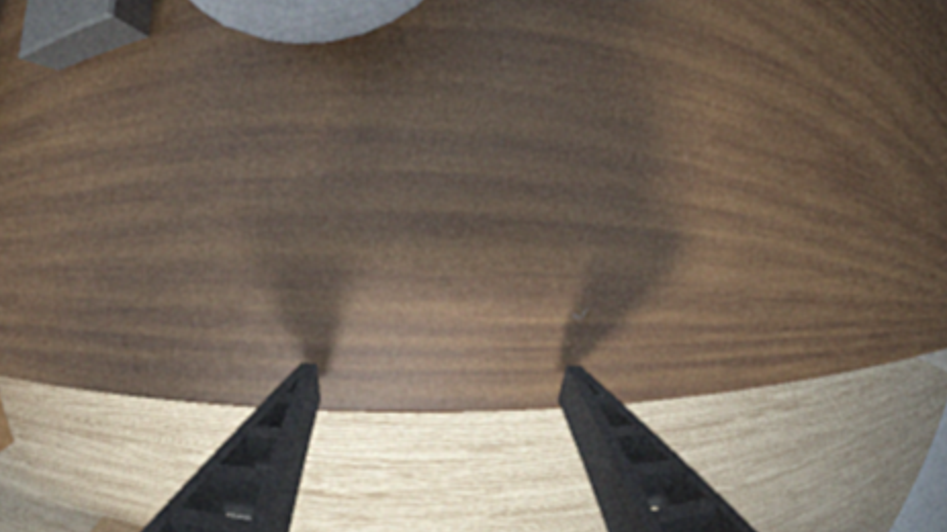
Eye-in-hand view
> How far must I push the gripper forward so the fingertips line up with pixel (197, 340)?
0.3 inches
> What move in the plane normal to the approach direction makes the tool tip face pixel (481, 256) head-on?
right 0.4 inches / up 1.2 inches
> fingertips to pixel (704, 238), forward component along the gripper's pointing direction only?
0.8 inches
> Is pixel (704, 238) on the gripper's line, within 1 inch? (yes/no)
no
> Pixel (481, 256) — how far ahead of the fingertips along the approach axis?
0.6 inches
